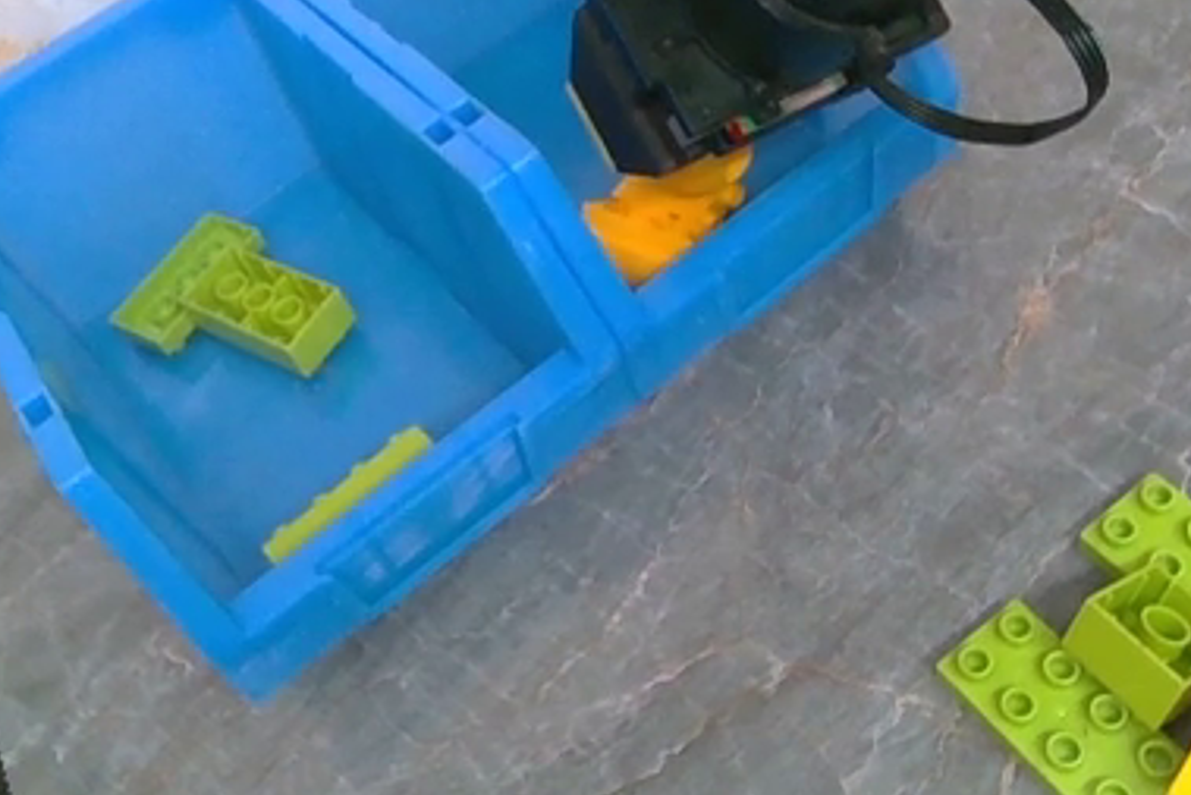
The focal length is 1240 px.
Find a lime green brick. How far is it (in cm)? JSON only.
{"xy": [152, 312], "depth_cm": 50.0}
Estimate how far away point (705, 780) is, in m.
0.352
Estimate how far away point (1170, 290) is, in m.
0.418
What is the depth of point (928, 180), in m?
0.473
